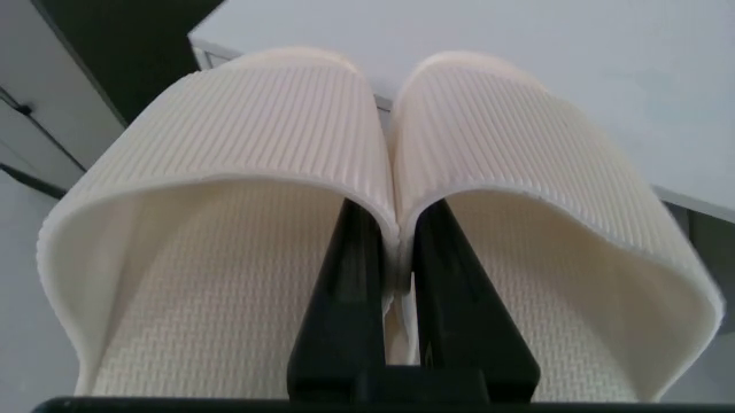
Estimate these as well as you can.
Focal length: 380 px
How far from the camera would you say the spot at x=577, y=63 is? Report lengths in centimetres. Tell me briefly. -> 33.9 centimeters from the camera.
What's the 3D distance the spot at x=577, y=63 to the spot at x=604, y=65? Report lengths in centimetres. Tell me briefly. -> Approximately 2.5 centimeters.
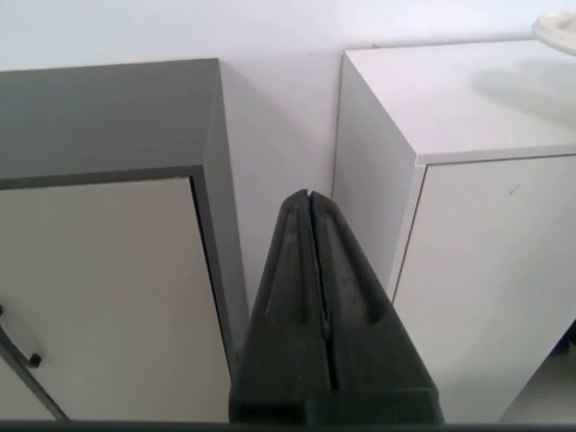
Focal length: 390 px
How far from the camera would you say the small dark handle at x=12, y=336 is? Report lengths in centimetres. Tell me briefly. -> 45.5 centimeters from the camera.
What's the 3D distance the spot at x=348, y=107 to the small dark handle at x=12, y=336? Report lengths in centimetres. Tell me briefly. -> Approximately 51.7 centimeters.
